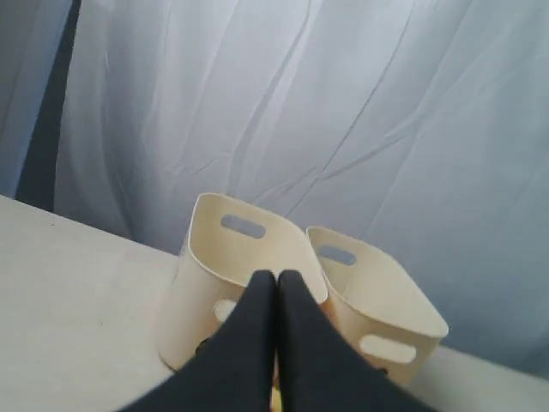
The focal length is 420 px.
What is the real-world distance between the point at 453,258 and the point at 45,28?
935 mm

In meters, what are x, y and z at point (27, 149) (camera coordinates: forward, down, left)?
(0.944, -0.082, 0.545)

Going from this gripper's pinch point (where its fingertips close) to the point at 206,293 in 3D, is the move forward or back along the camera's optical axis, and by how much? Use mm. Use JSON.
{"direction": "forward", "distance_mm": 323}

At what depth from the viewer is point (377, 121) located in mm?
780

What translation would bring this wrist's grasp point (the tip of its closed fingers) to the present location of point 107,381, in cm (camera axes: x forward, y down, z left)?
(32.2, 16.9, 17.3)

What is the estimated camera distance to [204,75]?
2.515 feet

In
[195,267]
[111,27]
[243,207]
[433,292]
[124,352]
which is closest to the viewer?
[195,267]

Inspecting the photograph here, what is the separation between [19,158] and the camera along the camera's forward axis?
3.136ft

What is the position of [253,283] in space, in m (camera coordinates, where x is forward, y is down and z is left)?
(0.106, 0.024, 0.005)

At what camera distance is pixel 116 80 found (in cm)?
81.3

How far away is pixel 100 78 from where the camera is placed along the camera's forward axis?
2.700 feet

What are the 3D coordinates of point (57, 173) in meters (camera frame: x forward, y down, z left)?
(0.960, -0.030, 0.488)

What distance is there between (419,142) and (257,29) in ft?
1.19

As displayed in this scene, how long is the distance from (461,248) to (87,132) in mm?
811

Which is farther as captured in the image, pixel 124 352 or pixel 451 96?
pixel 451 96

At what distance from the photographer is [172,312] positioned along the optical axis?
470 millimetres

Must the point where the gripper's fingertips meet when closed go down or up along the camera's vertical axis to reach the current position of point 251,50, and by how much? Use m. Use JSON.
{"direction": "up", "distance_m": 0.271}

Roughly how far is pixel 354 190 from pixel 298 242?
23.4 centimetres

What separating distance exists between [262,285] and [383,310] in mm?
638

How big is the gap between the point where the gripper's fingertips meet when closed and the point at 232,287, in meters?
0.33

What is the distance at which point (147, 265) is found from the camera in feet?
2.15

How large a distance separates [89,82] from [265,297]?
0.85 m

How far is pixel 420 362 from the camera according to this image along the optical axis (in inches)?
20.93

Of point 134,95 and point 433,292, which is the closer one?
point 134,95

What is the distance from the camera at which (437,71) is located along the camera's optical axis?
74.9 cm

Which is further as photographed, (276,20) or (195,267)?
(276,20)

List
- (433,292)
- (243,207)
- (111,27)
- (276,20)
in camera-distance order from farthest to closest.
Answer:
(433,292)
(111,27)
(276,20)
(243,207)
